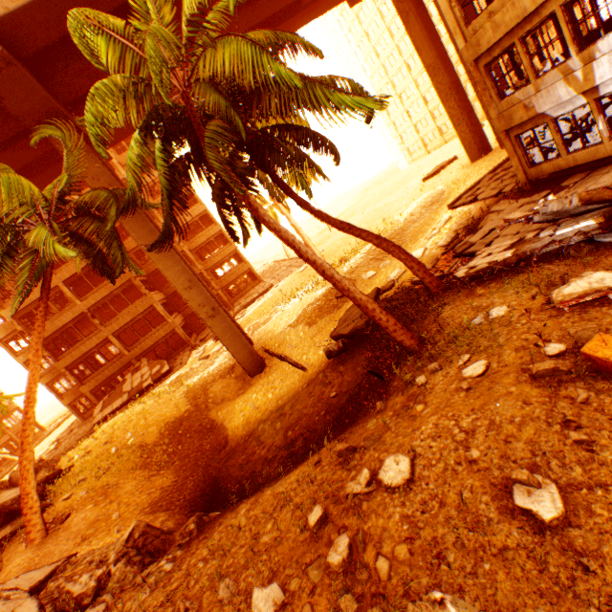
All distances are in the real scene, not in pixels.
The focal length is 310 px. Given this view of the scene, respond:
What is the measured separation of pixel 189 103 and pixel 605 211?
429 inches

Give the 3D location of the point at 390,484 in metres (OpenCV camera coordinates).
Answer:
(1.15, 2.41, 4.14)

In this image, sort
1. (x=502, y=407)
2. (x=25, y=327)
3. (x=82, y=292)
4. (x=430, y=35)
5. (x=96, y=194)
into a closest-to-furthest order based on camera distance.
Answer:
(x=502, y=407)
(x=96, y=194)
(x=430, y=35)
(x=25, y=327)
(x=82, y=292)

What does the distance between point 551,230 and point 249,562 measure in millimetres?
9715

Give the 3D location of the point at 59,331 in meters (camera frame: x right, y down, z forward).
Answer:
(-22.14, 2.28, 27.52)

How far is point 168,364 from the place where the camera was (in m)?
26.6

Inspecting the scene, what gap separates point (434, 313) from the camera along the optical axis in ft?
29.6

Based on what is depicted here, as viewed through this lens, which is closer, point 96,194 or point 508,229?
point 96,194

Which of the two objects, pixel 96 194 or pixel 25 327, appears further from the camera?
pixel 25 327

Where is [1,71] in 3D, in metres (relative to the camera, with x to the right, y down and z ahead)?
(-11.52, -8.88, 11.57)

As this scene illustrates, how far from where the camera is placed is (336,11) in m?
57.9

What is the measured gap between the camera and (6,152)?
53.5 feet

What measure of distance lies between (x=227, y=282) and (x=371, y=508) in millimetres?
38189

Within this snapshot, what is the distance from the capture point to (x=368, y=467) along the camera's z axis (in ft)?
16.5

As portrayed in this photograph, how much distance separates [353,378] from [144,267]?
1185 inches

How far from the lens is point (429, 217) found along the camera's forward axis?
22625 mm

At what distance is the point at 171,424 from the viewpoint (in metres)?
16.3

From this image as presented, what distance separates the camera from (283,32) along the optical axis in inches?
341

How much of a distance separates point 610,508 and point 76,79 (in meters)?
22.9

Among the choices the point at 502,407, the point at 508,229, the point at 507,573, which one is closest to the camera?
the point at 507,573

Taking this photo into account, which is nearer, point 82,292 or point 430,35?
point 430,35

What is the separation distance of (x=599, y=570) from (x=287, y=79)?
30.8 feet

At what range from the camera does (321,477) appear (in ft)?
18.3
